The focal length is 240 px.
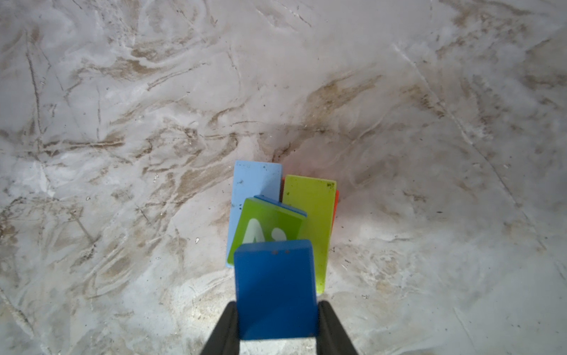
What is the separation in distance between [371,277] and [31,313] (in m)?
0.29

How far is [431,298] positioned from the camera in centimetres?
17.1

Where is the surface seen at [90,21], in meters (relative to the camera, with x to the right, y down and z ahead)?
(-0.169, -0.128, 0.206)

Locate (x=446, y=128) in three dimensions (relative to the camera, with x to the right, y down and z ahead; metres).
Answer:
(0.117, -0.033, 0.173)

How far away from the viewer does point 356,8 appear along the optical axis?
0.598ft

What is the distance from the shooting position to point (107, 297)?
0.20m

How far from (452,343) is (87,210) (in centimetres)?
29.9

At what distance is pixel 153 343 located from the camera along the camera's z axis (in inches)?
7.55

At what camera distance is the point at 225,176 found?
0.622ft

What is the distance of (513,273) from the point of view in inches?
6.53

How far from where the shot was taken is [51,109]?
0.21 meters

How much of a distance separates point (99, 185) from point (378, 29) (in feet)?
0.83

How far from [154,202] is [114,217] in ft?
0.12

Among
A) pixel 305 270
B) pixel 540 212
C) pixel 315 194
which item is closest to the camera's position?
pixel 305 270

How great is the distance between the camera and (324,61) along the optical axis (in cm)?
18.4

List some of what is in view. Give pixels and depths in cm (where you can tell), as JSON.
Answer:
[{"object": "lime bar", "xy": [311, 217]}, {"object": "light blue block", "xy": [256, 184], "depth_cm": 14.1}, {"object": "green numbered cube", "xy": [267, 224], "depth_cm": 10.9}, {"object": "dark blue cube", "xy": [275, 287], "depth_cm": 8.6}]

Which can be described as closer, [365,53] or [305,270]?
[305,270]

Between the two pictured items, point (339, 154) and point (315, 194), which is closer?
point (315, 194)
